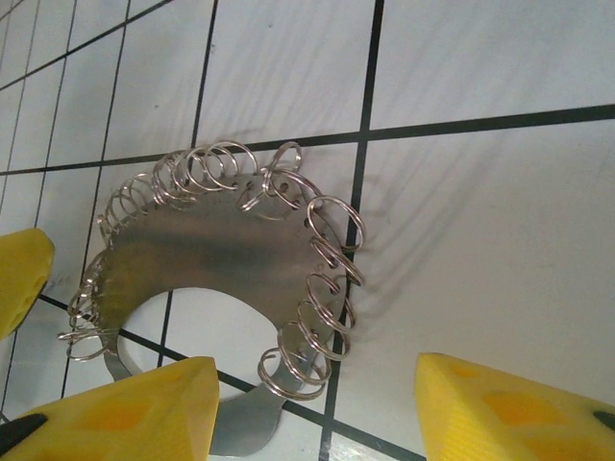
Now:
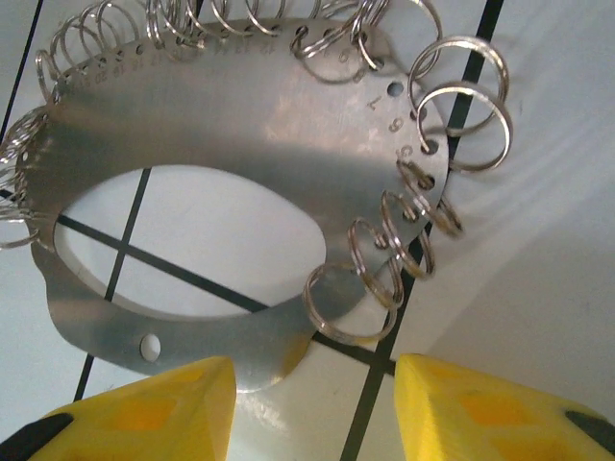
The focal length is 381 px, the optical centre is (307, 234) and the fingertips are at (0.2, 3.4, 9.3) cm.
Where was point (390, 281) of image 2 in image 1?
[323, 360]
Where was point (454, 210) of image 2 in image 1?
[353, 308]
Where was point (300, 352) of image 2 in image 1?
[276, 420]
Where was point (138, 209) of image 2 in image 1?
[168, 321]
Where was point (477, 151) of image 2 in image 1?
[363, 263]
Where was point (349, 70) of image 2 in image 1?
[280, 211]
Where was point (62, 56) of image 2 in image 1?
[112, 216]
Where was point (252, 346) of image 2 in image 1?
[246, 419]
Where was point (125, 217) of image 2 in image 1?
[160, 328]
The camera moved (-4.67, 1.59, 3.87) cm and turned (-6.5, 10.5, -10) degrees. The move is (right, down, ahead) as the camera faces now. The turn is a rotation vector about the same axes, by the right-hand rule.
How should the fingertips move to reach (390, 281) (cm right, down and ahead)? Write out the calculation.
Match in image 1: (323, 360)
Lens distortion: small
With the camera's turn undone = (323, 360) rotated by (6.5, -10.5, 10) degrees = (235, 310)
Disparity in x = 235 − 390 = -155 px
Pixels from centre = 235 − 307 = -72 px
Depth = (focal length × move right − pixels from centre × move ahead) / disparity = (381 × (-4.67) − (-72) × 3.87) / (-155) = (-1779.27 − (-278.64)) / (-155) = -1500.63 / (-155) = 9.7 cm
Right of the camera = (x − centre x) × depth / focal length = (390 − 307) × 9.7 / 381 = 2.1 cm
Down from the camera = (y − centre y) × depth / focal length = (281 − 234) × 9.7 / 381 = 1.2 cm
From the fingertips = (right, down, depth) − fingertips = (2.1, 1.2, 9.7) − (0.2, 3.4, 9.3) = (1.9, -2.2, 0.4) cm
Between the fingers? maybe
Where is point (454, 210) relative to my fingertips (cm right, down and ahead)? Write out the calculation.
Match in image 1: (353, 308)
Lens distortion: small
With the camera's turn undone = (353, 308) rotated by (6.5, -10.5, 10) degrees = (273, 265)
Disparity in x = 273 − 454 = -181 px
Pixels from centre = 273 − 307 = -34 px
Depth = (focal length × move right − pixels from centre × move ahead) / disparity = (381 × (-4.67) − (-34) × 3.87) / (-181) = (-1779.27 − (-131.58)) / (-181) = -1647.69 / (-181) = 9.1 cm
Right of the camera = (x − centre x) × depth / focal length = (454 − 307) × 9.1 / 381 = 3.5 cm
Down from the camera = (y − centre y) × depth / focal length = (210 − 234) × 9.1 / 381 = -0.6 cm
From the fingertips = (right, down, depth) − fingertips = (3.5, -0.6, 9.1) − (0.2, 3.4, 9.3) = (3.3, -4.0, -0.2) cm
Between the fingers? no
